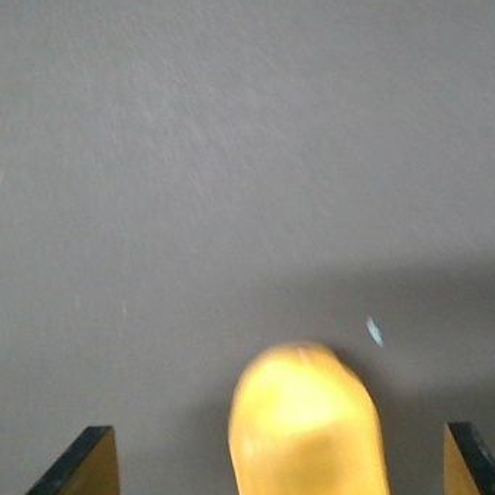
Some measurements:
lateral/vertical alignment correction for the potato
0.7cm to the right / 1.7cm down

